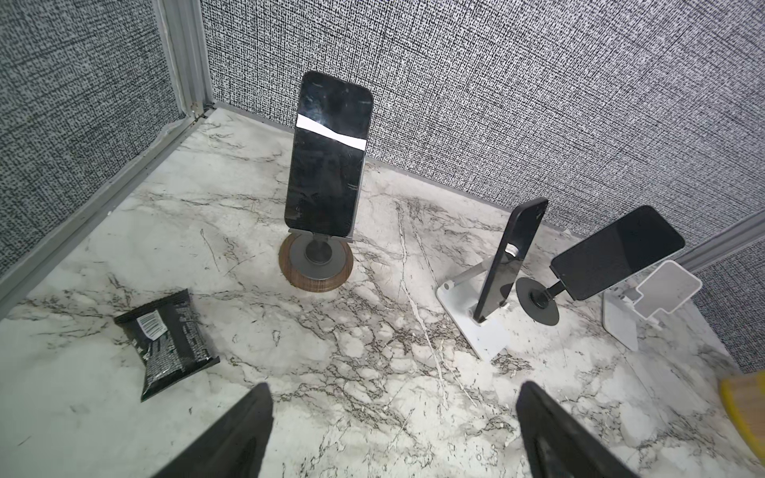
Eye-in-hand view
1. Please find the distance between the round wooden-based stand at 291,249 and the gripper's fingertips. [inches] Roughly is fine. Leave out the unit.
11
2. Given the gripper's current pointing direction, how far ahead of the fingertips is the white stand at 458,294 (inches)? Roughly is fine. Leave out the unit.
10
3. Gripper needs to face the phone at 333,122. What's the shift across and up/down (inches)? Roughly is fine. Leave out the unit. Count left and up as positive.
2, 3
4. From the jaws, how far left or right is the white stand at 458,294 (inches)? Roughly is fine. Leave out the unit. Use signs: + is left.
-4
5. From the tips of the fingers, how far forward along the approach axis is the phone at 333,122 (inches)? Roughly is fine. Leave out the unit.
9
6. How far to the side of the end effector does the black snack packet lie (inches)? Roughly is fine. Leave out the unit. Count left as positive.
8
7. Along the approach direction, how far must the gripper still advance to reach the black snack packet (inches)? Roughly is fine. Leave out the unit.
5
